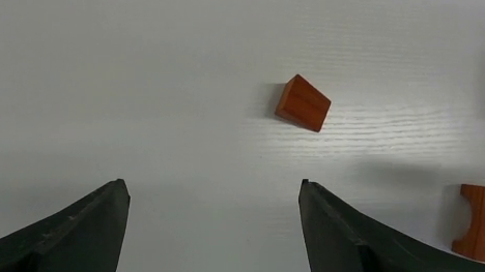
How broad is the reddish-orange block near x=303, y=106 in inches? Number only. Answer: 1.3
